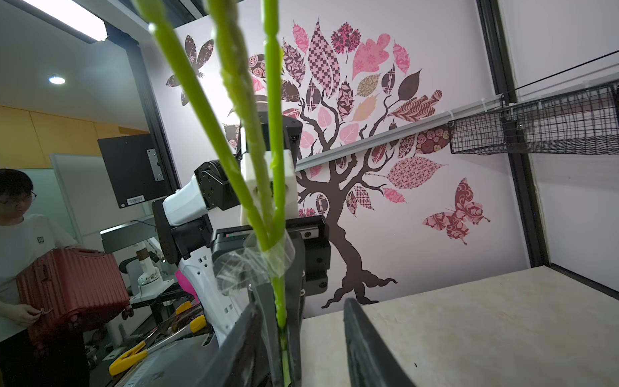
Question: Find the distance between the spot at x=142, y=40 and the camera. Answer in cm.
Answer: 67.7 cm

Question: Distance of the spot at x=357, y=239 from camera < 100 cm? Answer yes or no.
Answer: yes

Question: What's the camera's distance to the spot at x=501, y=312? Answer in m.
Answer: 0.548 m

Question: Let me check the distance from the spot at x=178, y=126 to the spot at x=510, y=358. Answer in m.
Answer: 1.002 m

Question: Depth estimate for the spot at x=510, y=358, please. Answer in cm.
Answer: 44.3 cm

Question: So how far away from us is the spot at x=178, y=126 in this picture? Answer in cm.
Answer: 73.6 cm

